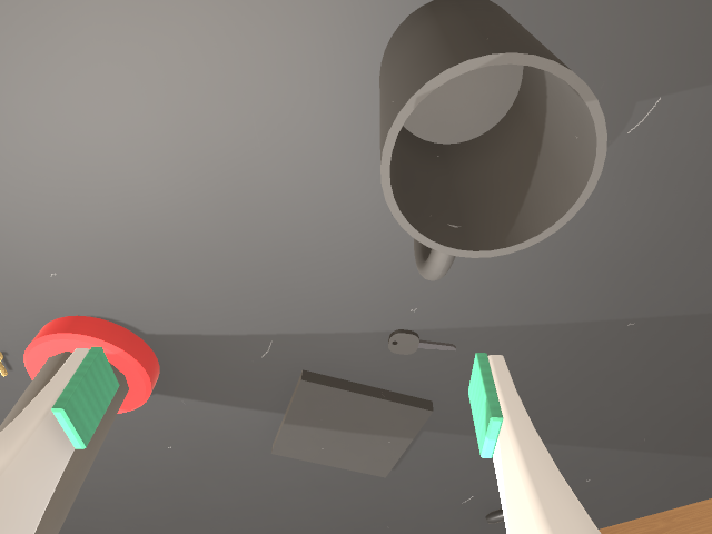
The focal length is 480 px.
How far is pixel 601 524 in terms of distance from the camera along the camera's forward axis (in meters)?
0.498

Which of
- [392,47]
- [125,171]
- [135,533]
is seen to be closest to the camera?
[392,47]

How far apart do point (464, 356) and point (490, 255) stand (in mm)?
192

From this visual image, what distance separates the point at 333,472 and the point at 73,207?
0.320 m

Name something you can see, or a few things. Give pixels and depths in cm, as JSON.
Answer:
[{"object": "mug", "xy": [482, 135], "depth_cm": 24.3}, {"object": "key", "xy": [412, 343], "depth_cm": 33.8}, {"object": "tile", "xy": [348, 424], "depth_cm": 39.0}, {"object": "bolt", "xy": [2, 367], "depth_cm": 36.9}]

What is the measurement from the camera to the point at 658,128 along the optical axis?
0.242m

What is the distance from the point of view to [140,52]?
229mm

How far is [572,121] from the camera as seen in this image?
6.54 inches

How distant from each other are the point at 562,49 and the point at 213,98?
16.9 centimetres

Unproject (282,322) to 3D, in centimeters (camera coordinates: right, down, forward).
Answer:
(-5.2, 3.8, 33.5)

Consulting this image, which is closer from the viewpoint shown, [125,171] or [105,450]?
[125,171]

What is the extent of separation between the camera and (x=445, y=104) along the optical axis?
235 millimetres

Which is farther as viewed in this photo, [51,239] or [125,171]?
[51,239]

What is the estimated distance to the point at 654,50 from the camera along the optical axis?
22.0 centimetres

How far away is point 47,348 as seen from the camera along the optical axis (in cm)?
33.1

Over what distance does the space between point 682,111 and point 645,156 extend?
25 mm

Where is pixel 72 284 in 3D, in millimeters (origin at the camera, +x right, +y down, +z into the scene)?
(-189, 12, 321)

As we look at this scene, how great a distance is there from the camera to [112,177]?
27.1cm
